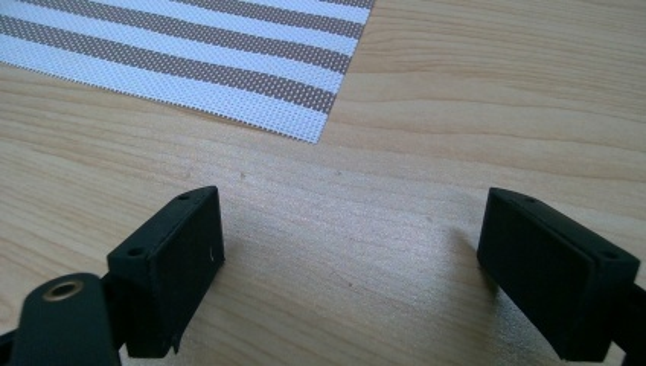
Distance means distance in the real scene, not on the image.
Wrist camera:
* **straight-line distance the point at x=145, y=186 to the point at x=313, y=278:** 66 millimetres.
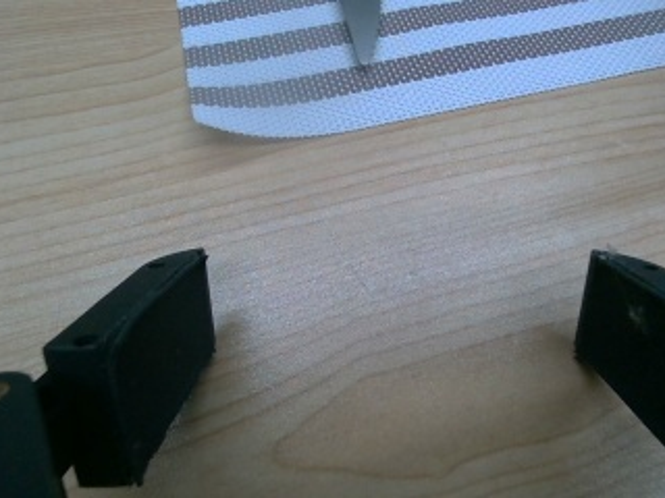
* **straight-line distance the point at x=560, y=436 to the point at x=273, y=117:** 109 millimetres.
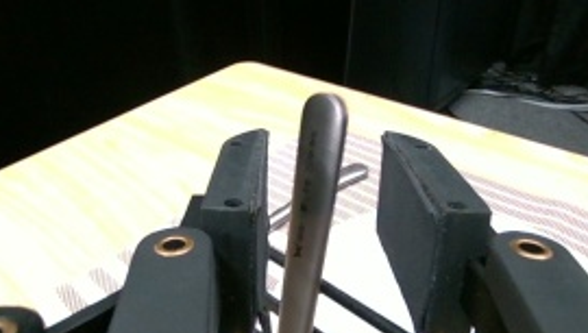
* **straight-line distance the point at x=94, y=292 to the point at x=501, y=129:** 1564 millimetres.
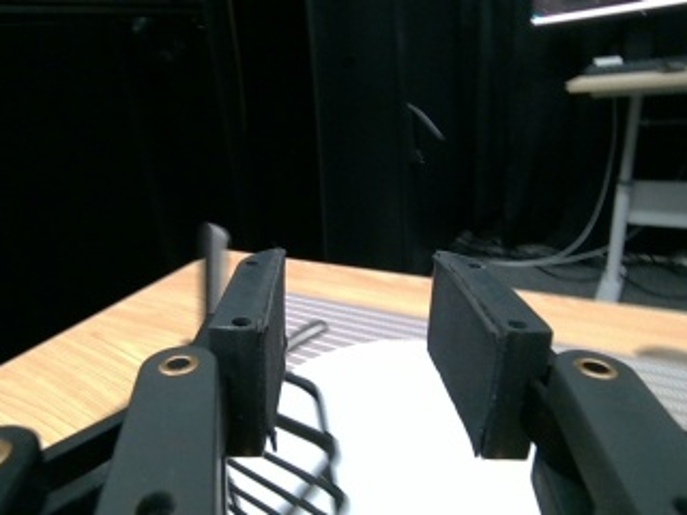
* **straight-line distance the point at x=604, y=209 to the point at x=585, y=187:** 107 millimetres.
